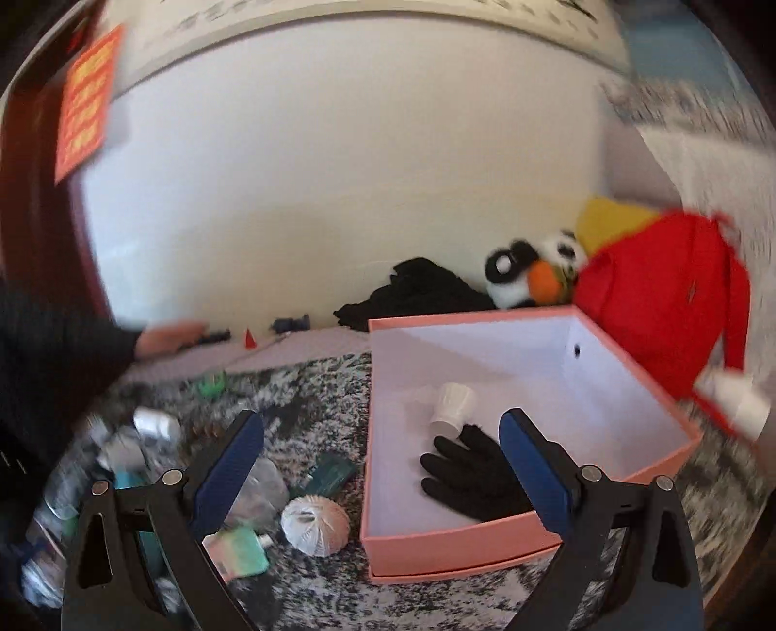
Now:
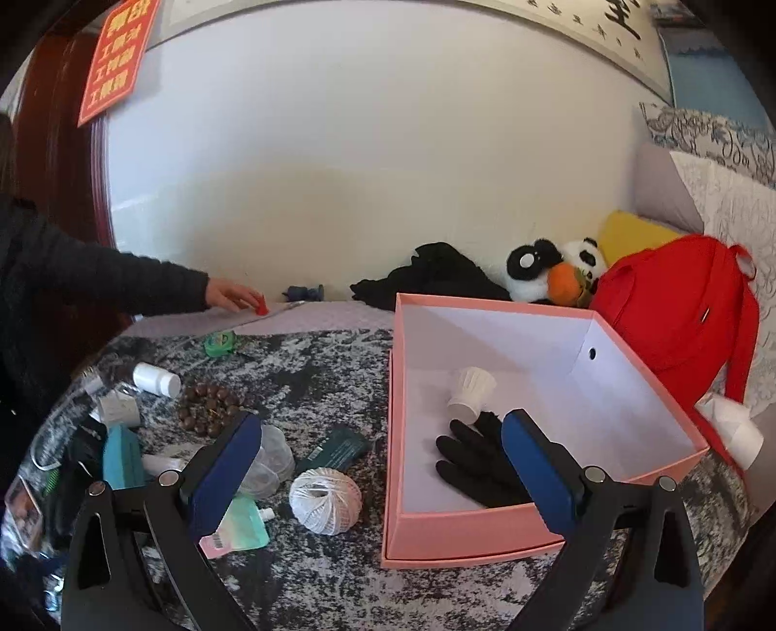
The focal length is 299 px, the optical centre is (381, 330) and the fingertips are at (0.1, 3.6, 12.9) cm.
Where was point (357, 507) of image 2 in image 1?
[344, 530]
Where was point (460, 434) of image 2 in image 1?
[444, 450]
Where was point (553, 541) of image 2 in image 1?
[546, 546]
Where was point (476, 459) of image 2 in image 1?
[461, 474]
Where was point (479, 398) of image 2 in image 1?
[460, 413]
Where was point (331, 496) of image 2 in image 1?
[318, 521]
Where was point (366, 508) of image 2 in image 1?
[356, 529]
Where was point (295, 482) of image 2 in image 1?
[285, 510]
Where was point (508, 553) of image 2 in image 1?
[499, 562]
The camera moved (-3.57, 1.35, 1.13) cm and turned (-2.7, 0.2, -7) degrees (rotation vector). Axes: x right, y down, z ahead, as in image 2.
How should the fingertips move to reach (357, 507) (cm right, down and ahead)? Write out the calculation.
In image 1: (344, 530)
Lens distortion: too large to triangulate
Depth by eye ≈ 22.6 cm
Right of the camera ≈ -2.1 cm
Down from the camera ≈ 15.4 cm
Offset = (right, down, depth) - fingertips = (-2.1, 15.4, 22.6) - (0.1, 3.6, 12.9) = (-2.2, 11.8, 9.7) cm
Between the fingers? no
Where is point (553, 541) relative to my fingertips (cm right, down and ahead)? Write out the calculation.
In image 1: (546, 546)
Lens distortion: too large to triangulate
Depth by eye ≈ 17.4 cm
Right of the camera ≈ 14.6 cm
Down from the camera ≈ 18.0 cm
Offset = (right, down, depth) - fingertips = (14.6, 18.0, 17.4) - (0.1, 3.6, 12.9) = (14.5, 14.4, 4.5) cm
Between the fingers? no
